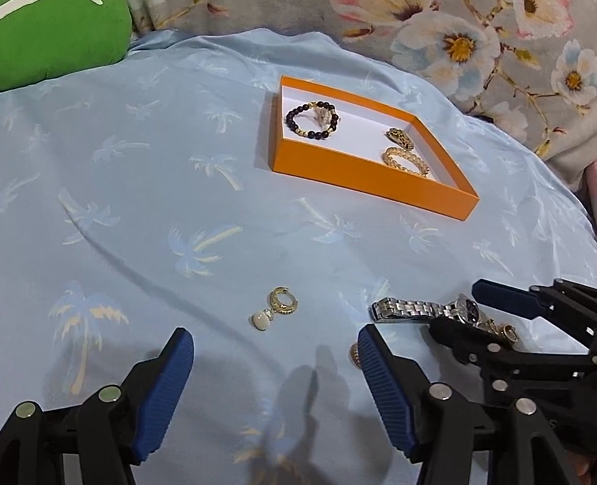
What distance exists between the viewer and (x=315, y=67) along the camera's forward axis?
46.4 cm

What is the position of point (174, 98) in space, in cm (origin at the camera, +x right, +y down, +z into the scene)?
(-13.8, -16.6, 31.2)

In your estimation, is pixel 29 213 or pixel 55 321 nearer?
pixel 55 321

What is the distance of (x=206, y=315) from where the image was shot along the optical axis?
0.15 m

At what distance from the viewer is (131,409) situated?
65mm

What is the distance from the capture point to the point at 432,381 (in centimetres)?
15.3

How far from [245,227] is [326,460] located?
14.3cm

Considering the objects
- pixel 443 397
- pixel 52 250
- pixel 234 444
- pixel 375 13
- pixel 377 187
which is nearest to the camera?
pixel 443 397

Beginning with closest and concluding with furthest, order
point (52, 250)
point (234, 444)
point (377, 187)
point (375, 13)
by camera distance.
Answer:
point (234, 444) → point (52, 250) → point (377, 187) → point (375, 13)

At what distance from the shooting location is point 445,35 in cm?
44.7

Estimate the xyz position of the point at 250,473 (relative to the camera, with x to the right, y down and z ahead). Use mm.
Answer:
(-17, 91, 99)

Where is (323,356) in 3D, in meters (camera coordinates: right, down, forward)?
(0.013, 0.056, 0.148)

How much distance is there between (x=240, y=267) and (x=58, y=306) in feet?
0.34

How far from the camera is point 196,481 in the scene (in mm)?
90

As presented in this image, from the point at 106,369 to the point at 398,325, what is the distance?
6.17 inches

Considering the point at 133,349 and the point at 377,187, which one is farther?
the point at 377,187

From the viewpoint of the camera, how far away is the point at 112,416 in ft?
0.20

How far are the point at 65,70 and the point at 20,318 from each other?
1.371 ft

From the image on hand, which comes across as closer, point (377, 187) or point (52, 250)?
point (52, 250)

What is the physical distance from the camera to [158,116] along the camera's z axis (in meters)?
0.28

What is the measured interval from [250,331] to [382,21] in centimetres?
56.6

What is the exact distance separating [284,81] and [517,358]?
39.9cm

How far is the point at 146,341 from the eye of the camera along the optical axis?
126 mm
